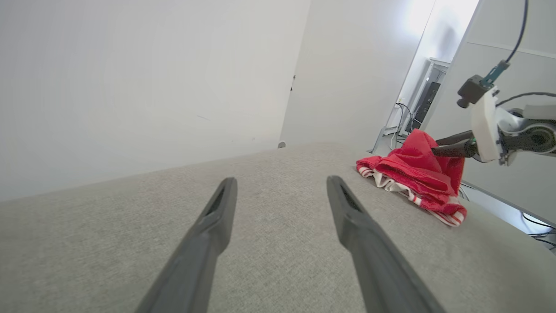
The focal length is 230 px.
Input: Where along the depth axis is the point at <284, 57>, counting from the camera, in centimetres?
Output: 58.9cm.
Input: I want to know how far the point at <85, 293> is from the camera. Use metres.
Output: 0.148m.
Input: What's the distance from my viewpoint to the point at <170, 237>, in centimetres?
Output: 20.0cm.
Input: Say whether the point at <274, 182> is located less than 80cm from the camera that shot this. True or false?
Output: True.
